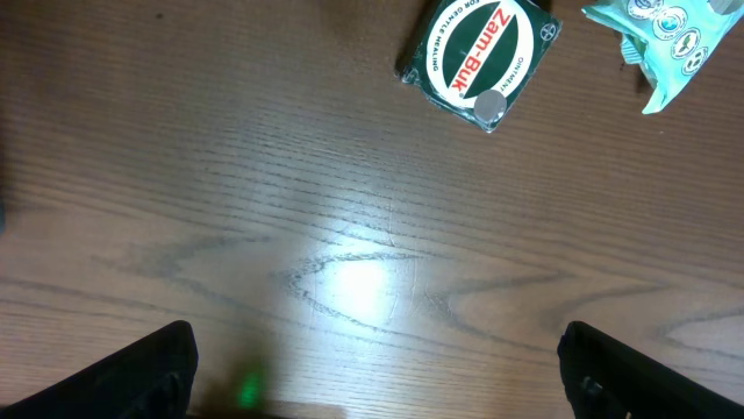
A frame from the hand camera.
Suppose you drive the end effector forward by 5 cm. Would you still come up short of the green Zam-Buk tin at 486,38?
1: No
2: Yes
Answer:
2: Yes
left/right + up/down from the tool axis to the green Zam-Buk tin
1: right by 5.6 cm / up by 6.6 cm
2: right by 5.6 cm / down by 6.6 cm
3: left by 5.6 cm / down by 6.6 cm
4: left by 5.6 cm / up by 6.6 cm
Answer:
1: right by 5.6 cm / up by 6.6 cm
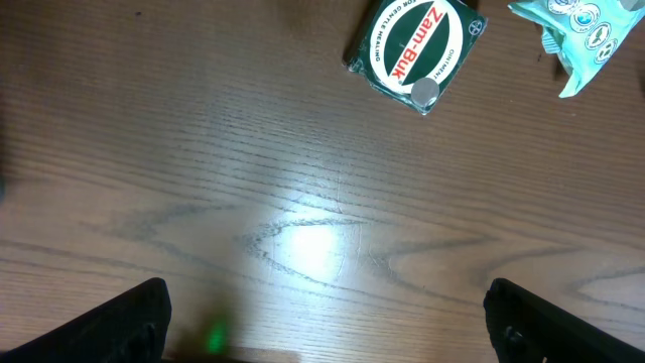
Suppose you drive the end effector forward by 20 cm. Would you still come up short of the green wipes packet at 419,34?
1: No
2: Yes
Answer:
1: No
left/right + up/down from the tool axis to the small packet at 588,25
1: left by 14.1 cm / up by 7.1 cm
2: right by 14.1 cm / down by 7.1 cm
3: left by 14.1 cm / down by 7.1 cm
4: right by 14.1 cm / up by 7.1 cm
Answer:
4: right by 14.1 cm / up by 7.1 cm
